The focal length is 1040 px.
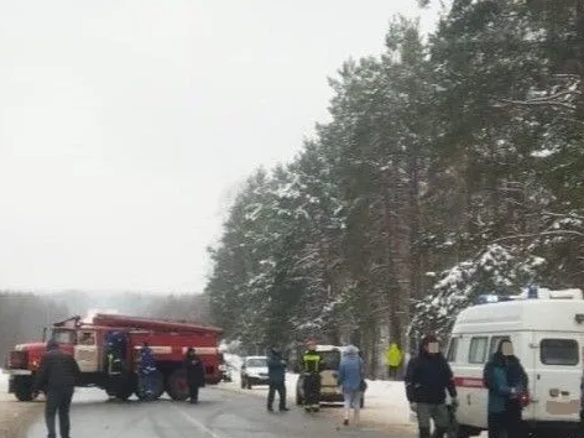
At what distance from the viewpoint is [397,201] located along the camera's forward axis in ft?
181

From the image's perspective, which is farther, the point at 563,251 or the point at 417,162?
the point at 417,162

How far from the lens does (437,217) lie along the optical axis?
48.3 m

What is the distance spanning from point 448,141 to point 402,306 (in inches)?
1214

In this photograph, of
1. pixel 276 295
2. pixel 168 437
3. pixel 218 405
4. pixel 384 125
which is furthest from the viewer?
pixel 276 295

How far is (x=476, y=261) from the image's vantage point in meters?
32.9

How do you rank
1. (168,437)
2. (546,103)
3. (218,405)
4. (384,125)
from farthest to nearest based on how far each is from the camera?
1. (384,125)
2. (218,405)
3. (546,103)
4. (168,437)

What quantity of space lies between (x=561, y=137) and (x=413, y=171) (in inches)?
1197

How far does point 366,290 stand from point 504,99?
30.7m

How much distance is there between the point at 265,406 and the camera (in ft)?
102

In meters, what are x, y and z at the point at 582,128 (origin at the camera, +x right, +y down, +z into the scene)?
(5.51, -1.73, 19.78)

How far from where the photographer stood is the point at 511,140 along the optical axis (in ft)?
89.9

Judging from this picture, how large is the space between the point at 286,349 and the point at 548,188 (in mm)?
46882

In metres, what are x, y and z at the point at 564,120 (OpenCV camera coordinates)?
(6.58, -2.37, 25.12)

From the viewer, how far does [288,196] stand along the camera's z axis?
2686 inches

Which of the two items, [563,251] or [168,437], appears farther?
[563,251]

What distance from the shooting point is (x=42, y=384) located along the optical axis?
654 inches

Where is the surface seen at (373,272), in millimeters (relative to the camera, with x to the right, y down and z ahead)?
(4450, 2956, 57050)

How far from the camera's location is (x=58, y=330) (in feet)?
111

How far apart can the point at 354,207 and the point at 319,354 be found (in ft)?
82.9

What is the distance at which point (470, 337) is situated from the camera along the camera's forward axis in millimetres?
17499

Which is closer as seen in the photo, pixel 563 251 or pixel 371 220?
pixel 563 251

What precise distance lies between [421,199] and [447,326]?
56.6 feet
